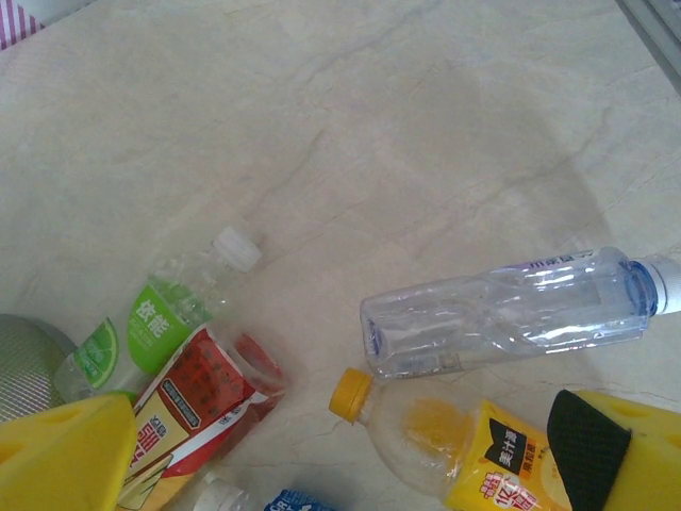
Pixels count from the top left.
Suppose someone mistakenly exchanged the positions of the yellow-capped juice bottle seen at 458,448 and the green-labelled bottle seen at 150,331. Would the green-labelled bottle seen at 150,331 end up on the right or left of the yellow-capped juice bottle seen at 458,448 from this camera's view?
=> right
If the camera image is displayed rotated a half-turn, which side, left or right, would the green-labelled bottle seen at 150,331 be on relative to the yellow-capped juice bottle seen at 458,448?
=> right
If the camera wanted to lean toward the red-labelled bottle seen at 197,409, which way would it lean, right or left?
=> left
